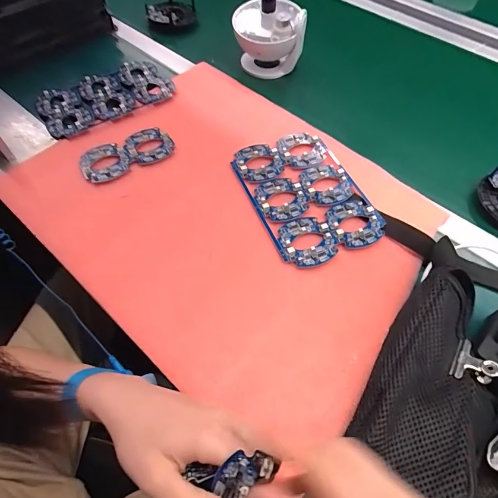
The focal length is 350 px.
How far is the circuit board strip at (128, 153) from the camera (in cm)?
49.3
